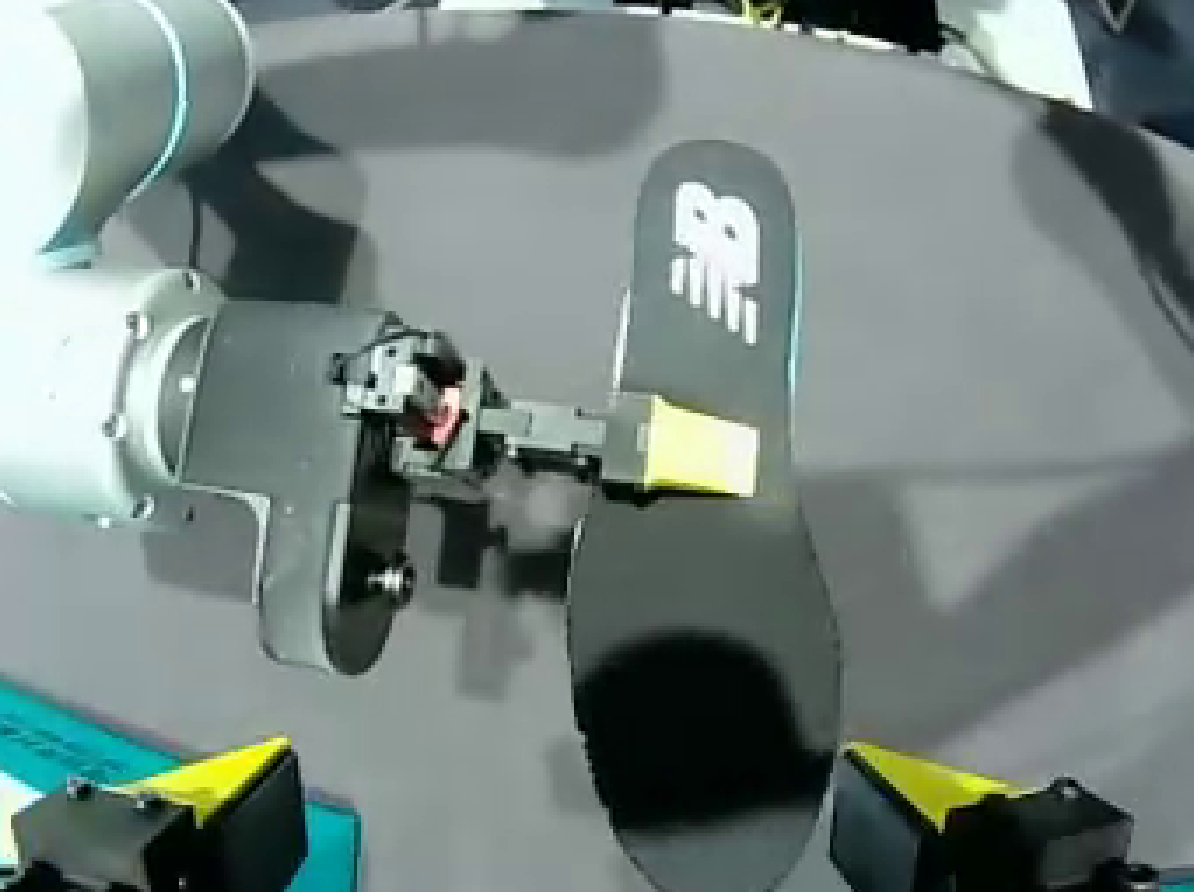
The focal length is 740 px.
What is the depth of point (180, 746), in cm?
44.8
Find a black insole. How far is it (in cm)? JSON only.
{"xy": [702, 631], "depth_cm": 22.7}
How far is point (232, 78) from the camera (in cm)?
27.0
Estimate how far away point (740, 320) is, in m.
0.241
